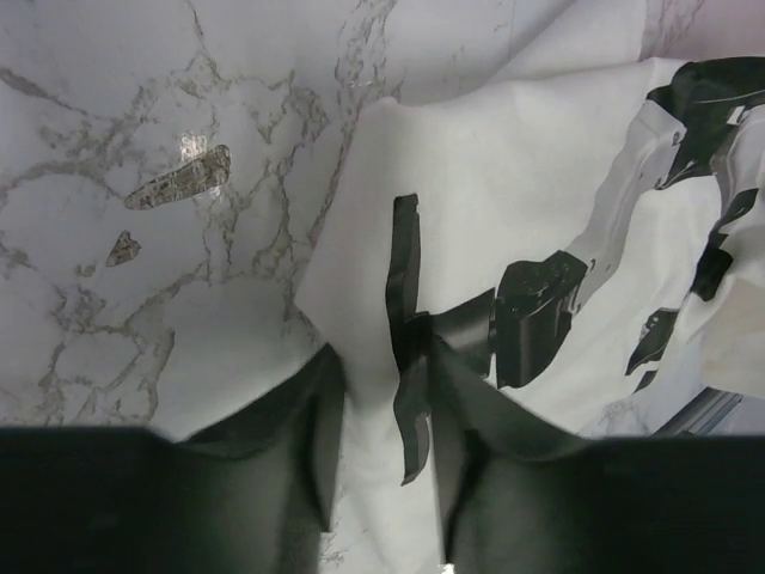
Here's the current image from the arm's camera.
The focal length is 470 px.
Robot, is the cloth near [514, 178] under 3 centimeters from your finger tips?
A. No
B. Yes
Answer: A
